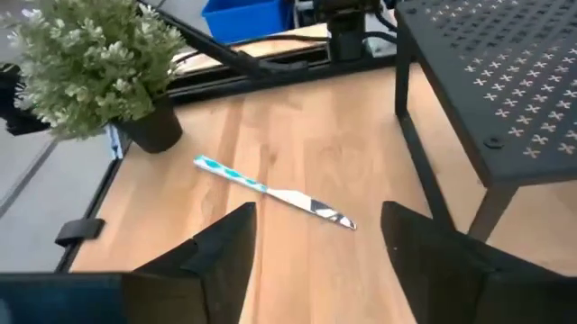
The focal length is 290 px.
the blue-handled knife approach depth from the fingertips - 206 millimetres
fingertip-to-blue-handled knife lateral offset - left by 31 millimetres
